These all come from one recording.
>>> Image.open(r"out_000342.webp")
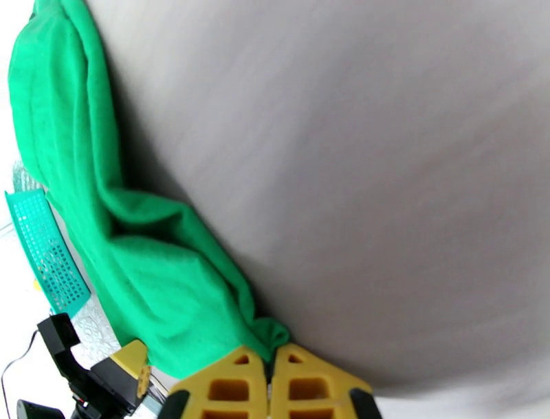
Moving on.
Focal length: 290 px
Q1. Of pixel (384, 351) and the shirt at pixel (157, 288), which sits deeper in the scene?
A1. shirt at pixel (157, 288)

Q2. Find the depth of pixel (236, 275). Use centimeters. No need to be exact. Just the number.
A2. 8

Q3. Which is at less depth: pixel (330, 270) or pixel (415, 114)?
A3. pixel (415, 114)

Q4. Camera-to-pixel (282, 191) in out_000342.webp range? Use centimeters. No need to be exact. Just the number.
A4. 6

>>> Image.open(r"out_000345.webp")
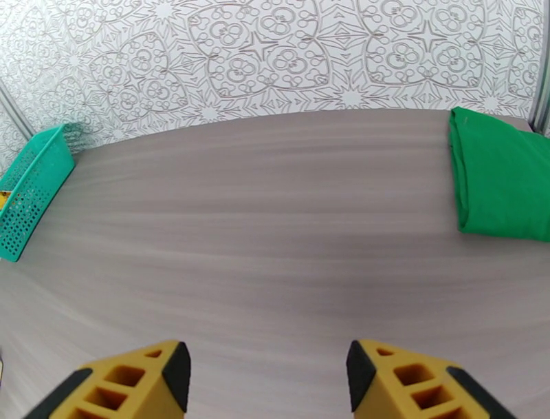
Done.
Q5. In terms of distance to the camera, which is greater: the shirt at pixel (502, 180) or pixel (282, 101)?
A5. pixel (282, 101)

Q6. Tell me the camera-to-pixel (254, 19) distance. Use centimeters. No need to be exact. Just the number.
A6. 33

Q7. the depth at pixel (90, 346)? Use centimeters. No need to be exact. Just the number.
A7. 26

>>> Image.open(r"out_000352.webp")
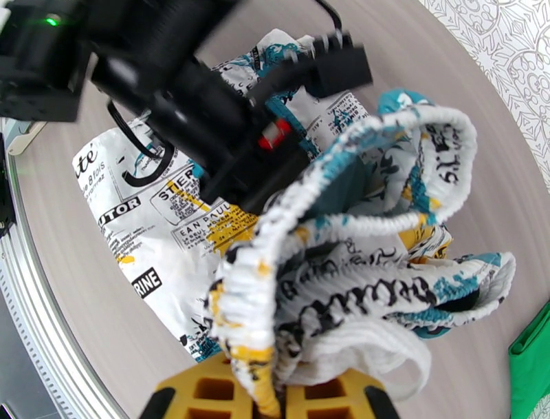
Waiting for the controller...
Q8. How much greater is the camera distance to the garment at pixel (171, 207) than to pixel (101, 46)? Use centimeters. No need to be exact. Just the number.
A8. 18

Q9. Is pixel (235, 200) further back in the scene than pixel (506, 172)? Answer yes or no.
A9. no

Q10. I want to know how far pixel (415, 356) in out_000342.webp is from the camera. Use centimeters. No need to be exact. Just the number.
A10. 6

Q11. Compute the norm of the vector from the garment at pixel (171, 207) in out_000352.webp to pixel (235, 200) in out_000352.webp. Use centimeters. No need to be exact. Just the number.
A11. 12

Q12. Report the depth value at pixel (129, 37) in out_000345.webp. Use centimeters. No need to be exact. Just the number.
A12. 36

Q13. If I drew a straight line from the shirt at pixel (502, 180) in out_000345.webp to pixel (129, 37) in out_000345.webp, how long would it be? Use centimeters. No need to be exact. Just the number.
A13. 56

